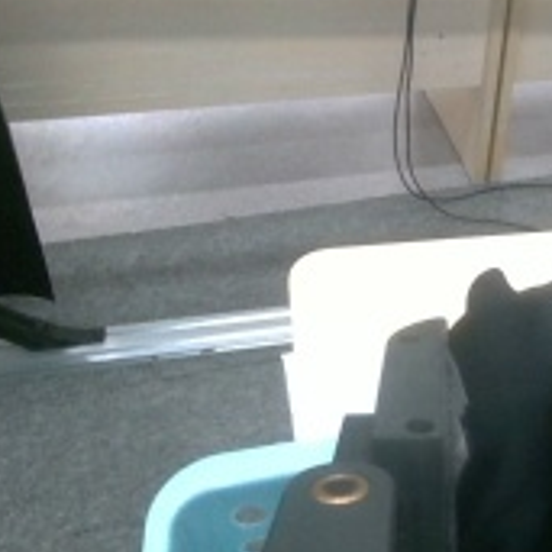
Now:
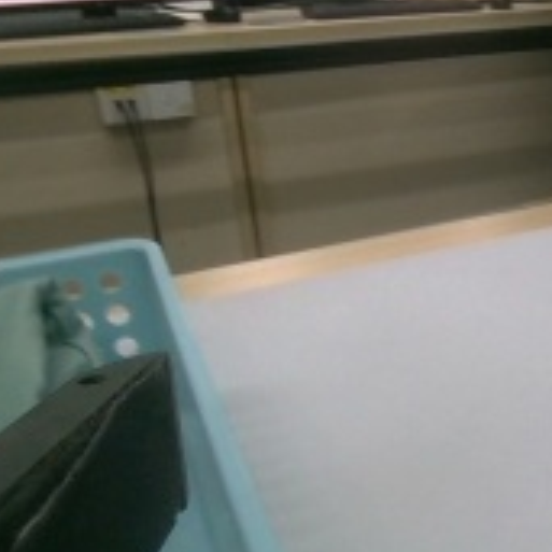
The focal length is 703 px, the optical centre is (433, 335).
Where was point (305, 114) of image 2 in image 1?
out of view
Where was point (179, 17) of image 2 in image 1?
out of view
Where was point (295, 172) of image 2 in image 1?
out of view
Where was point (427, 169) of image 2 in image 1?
out of view
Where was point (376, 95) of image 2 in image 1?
out of view
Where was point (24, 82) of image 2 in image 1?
out of view
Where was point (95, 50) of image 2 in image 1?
out of view
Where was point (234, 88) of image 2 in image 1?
out of view
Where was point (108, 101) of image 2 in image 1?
out of view
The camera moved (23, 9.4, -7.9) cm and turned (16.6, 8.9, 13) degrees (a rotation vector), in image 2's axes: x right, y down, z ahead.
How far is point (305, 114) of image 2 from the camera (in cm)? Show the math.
Match in image 1: out of view, so can't triangulate
Depth by eye ≈ 152.8 cm
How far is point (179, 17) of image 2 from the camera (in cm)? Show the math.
Match in image 1: out of view, so can't triangulate
Depth by eye ≈ 153.5 cm
